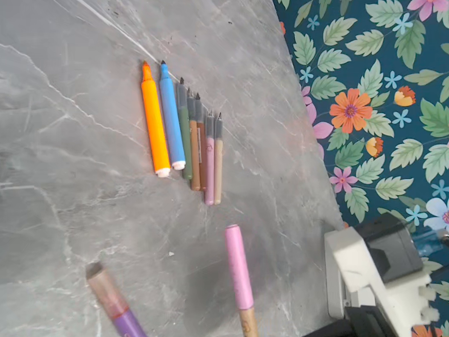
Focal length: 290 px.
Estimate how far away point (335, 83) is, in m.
0.647
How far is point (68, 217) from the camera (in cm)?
22.8
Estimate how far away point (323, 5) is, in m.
0.632
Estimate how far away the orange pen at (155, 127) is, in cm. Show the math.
Real span ≈ 12.3 cm
Endpoints: (144, 61), (164, 177)
Apparent span = √((164 - 144)² + (177 - 61)²) = 118 px
Distance = focal length × real span / apparent span = 290 × 12.3 / 118 = 30.2 cm
